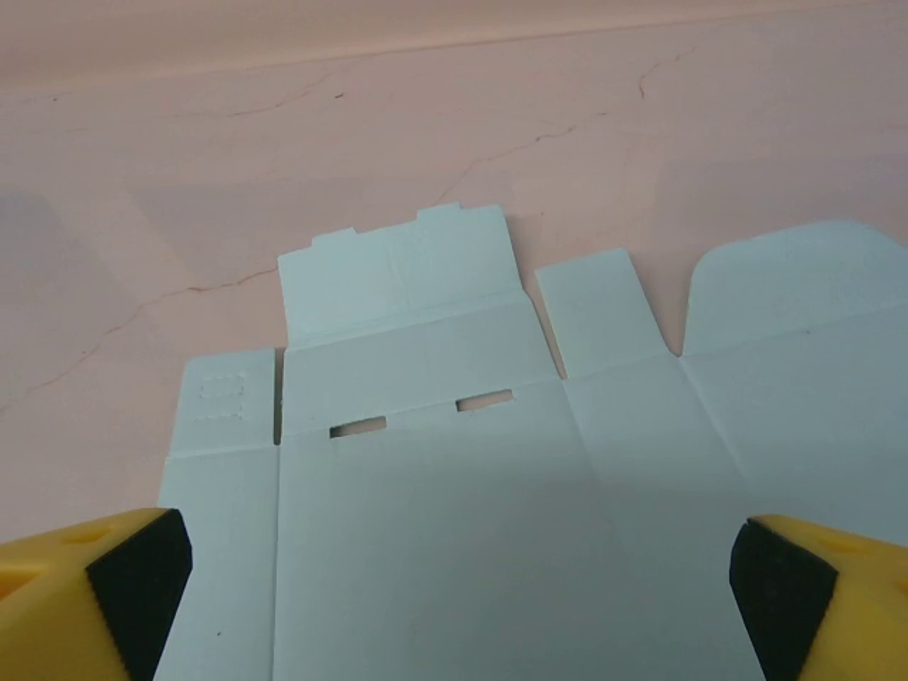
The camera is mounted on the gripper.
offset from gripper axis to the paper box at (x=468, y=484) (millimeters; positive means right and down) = (4, 48)
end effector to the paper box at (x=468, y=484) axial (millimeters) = 68
